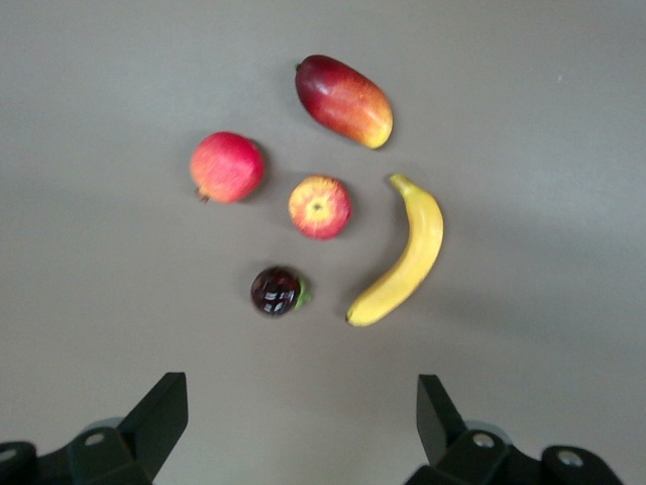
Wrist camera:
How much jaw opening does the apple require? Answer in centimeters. 6.6 centimetres
